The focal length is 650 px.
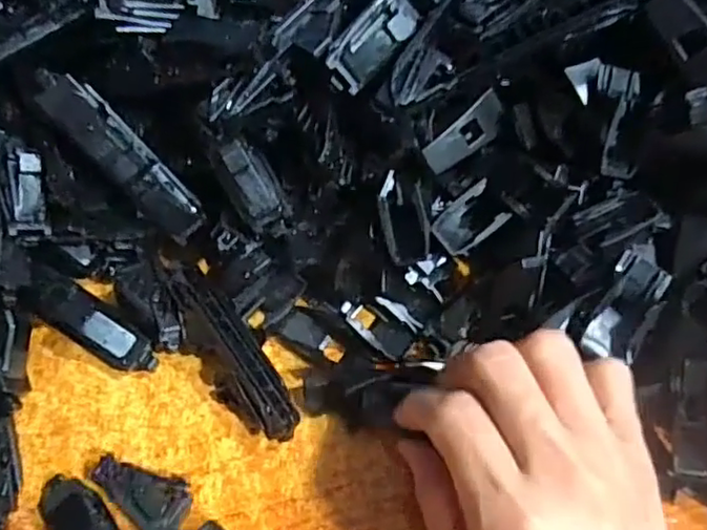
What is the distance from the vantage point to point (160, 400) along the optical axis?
0.266 m

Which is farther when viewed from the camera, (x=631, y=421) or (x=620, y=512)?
(x=631, y=421)

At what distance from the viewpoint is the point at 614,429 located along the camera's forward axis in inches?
8.00

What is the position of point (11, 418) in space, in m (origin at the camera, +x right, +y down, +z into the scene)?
(-0.135, 0.060, 0.259)

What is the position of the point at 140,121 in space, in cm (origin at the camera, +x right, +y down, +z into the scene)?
(-8.5, -5.7, 25.7)

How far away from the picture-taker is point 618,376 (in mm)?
208

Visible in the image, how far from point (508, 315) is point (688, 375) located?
6.7cm

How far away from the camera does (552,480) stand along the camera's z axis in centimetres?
18.1

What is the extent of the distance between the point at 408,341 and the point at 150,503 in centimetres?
11.5

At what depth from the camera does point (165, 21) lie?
22.0 centimetres

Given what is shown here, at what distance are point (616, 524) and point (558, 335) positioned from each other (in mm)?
56

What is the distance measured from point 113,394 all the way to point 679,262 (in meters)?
0.226

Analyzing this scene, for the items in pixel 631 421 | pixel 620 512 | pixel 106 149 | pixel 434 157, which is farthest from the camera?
pixel 434 157

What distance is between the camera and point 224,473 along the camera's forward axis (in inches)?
9.97

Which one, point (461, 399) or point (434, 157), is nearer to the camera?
point (461, 399)

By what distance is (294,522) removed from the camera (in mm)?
246

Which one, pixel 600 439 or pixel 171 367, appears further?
pixel 171 367

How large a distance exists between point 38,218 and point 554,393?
20.0cm

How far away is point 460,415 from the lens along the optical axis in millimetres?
198

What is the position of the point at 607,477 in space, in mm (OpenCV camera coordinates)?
(72, 60, 188)

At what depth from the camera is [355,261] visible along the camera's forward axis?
270 mm

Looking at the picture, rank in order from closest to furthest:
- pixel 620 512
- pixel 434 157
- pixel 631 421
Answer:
pixel 620 512 < pixel 631 421 < pixel 434 157

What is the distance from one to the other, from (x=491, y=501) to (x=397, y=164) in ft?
0.436
